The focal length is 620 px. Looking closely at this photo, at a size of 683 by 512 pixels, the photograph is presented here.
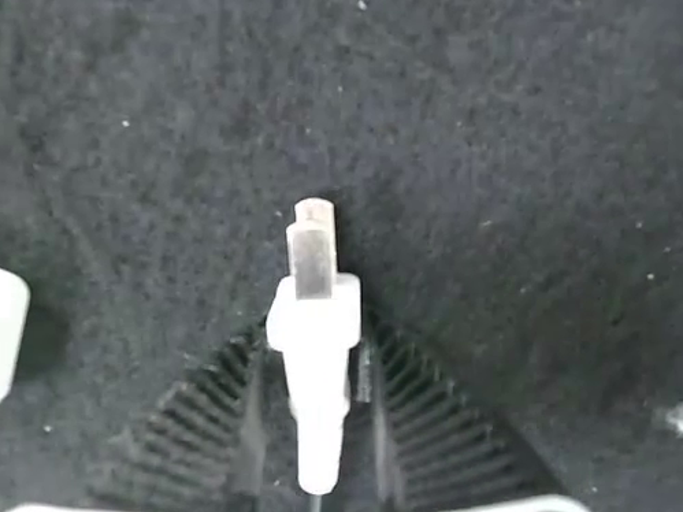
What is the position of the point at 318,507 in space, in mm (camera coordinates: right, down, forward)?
(-5, 54, 135)

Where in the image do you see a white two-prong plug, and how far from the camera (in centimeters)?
(312, 323), 10.1 centimeters

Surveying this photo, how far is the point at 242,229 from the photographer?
11.2 cm

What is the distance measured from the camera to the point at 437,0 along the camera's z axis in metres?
0.096

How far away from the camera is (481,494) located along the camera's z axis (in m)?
0.083

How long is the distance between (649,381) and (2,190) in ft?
0.411

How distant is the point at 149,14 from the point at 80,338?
0.062m

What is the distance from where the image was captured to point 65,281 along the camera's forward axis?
0.117m

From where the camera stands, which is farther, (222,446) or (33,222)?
(33,222)

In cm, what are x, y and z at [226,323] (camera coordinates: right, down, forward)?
(-2.2, 1.3, 11.9)

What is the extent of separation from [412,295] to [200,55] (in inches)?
2.19

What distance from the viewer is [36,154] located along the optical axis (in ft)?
0.356

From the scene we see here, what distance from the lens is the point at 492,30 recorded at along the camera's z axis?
98 millimetres

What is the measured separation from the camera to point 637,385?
0.397ft

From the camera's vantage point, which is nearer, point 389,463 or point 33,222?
point 389,463

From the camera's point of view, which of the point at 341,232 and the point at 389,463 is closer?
the point at 389,463

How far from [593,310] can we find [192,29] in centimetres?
8.6

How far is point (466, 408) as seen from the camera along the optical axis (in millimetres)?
98
